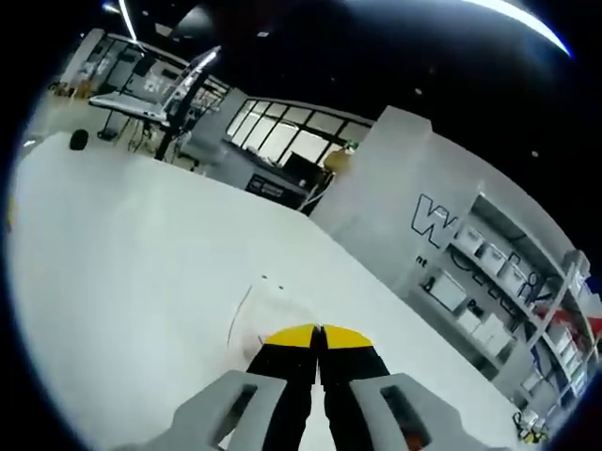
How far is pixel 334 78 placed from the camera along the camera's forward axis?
8.703 feet

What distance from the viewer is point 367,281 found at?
682 millimetres

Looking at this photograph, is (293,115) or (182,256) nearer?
(182,256)

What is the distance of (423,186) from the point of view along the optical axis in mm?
2268

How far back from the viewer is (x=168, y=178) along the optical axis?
0.41 m

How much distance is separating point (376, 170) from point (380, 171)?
5.6 cm

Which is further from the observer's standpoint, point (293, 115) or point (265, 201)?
point (293, 115)

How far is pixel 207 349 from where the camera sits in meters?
0.15

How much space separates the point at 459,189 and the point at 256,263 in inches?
105.10

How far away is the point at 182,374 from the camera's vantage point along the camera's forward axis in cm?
10.9

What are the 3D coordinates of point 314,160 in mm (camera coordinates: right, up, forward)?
(23, 1491, 3822)

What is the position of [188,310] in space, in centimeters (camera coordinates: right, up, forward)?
(-13.8, -8.5, 17.6)

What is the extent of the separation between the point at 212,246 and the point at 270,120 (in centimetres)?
531.4

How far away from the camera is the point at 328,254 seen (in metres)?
0.69

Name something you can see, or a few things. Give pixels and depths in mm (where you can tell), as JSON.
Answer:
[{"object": "white table", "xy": [113, 235]}, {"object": "resealable bag", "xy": [259, 310], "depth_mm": 254}]

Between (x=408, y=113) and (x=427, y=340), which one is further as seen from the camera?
(x=408, y=113)

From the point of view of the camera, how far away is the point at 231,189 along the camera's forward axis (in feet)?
2.23

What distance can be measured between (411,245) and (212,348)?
2533mm
